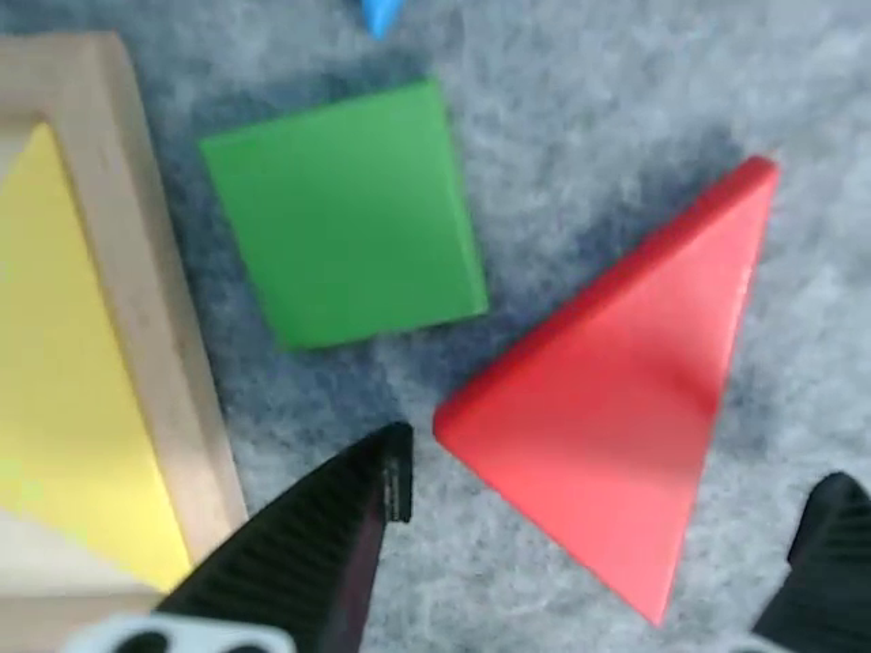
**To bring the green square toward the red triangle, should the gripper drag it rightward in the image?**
yes

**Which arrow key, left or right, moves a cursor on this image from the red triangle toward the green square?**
left

